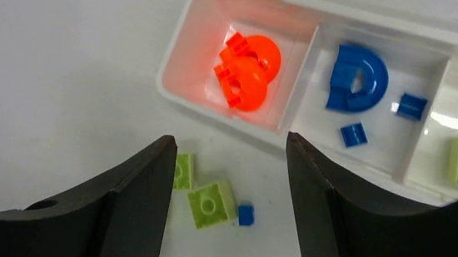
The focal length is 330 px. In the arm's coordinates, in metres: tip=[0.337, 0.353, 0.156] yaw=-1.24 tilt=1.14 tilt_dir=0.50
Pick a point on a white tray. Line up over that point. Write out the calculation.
White tray: at (454, 69)
Going straight down, the gripper lands at: (292, 156)
Error right in the image ≈ 0.116 m
Error up in the image ≈ 0.050 m
Image right, in the arm's axes = (cos(yaw), sin(yaw)) = (cos(-1.24), sin(-1.24)) = (0.325, -0.946)
Image up, in the arm's axes = (-sin(yaw), cos(yaw)) = (0.946, 0.325)
Move = error right · image right + error up · image up = 0.116 · (0.325, -0.946) + 0.050 · (0.946, 0.325) = (0.085, -0.093) m
Goal = tip + move = (0.337, 0.353) + (0.085, -0.093) = (0.422, 0.260) m
Length of the move = √(0.085² + (-0.093)²) = 0.126 m
Lined up before the move (within 0.02 m)? 0.126 ≥ 0.02, so no
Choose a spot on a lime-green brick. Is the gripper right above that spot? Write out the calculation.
Lime-green brick: at (211, 202)
Going straight down, the gripper lands at: (292, 156)
Error right in the image ≈ -0.064 m
Error up in the image ≈ -0.035 m
Image right, in the arm's axes = (cos(yaw), sin(yaw)) = (cos(-1.24), sin(-1.24)) = (0.325, -0.946)
Image up, in the arm's axes = (-sin(yaw), cos(yaw)) = (0.946, 0.325)
Move = error right · image right + error up · image up = -0.064 · (0.325, -0.946) + (-0.035) · (0.946, 0.325) = (-0.054, 0.049) m
Goal = tip + move = (0.337, 0.353) + (-0.054, 0.049) = (0.283, 0.402) m
Length of the move = √((-0.054)² + 0.049²) = 0.073 m
Lined up (within 0.02 m)? 0.073 ≥ 0.02, so no
